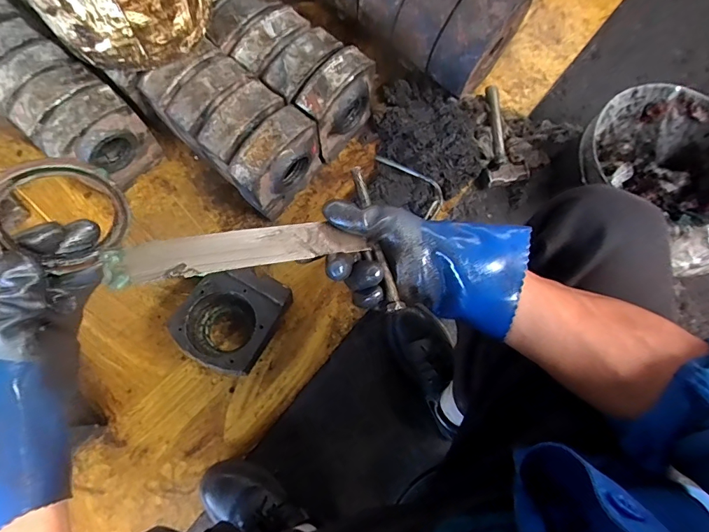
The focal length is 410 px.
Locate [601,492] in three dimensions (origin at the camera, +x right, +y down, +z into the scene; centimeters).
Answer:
(14.6, 13.4, 24.0)

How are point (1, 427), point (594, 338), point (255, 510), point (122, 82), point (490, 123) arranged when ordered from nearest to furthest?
point (1, 427)
point (594, 338)
point (255, 510)
point (122, 82)
point (490, 123)

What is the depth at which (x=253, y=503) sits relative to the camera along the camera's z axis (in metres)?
0.649

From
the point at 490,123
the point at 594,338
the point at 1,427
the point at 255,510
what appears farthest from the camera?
the point at 490,123

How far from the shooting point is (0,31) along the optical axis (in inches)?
27.76

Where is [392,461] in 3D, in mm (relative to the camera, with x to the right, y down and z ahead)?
(70, 358, 744)

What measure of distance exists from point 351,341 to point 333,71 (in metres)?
0.491

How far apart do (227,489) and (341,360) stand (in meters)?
0.284

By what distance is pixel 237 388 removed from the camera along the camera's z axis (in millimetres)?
753

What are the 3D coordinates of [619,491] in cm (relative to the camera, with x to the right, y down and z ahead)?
(16.2, 13.8, 24.8)

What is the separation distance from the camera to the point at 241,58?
0.731 meters

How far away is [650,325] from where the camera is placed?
1.085ft

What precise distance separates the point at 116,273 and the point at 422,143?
0.657 meters

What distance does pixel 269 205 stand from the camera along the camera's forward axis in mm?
786

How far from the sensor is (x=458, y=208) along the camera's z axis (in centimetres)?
86.9

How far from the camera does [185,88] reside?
70.0 centimetres

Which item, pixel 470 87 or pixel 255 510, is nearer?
pixel 255 510

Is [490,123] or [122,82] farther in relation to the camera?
[490,123]

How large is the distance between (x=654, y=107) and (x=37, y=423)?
1039mm

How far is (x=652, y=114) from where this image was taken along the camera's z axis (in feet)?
2.656

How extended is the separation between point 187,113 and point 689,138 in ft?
3.103

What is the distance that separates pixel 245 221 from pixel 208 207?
8.4 centimetres

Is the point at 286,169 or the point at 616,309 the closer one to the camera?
the point at 616,309
